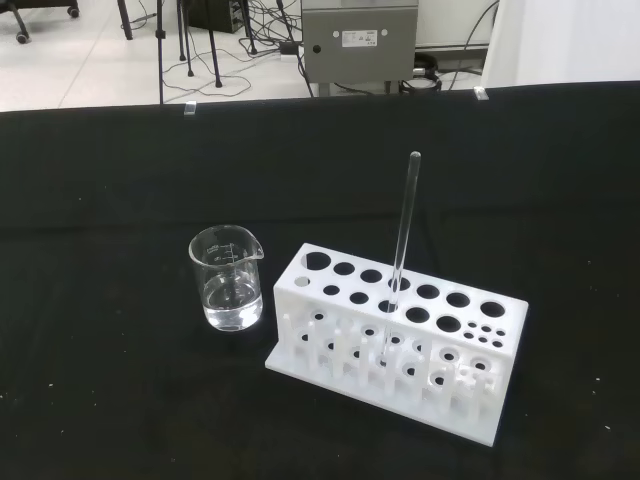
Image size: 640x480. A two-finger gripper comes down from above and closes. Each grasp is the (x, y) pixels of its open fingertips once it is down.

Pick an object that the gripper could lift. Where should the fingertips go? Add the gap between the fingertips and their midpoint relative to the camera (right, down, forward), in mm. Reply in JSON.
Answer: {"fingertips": [[184, 273], [270, 258]], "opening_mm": 90, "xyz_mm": [-98, 26, 635]}

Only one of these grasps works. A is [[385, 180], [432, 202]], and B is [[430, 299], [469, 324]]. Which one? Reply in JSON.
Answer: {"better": "A", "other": "too_narrow"}

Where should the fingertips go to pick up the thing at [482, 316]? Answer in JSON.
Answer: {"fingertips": [[392, 194], [402, 176]]}

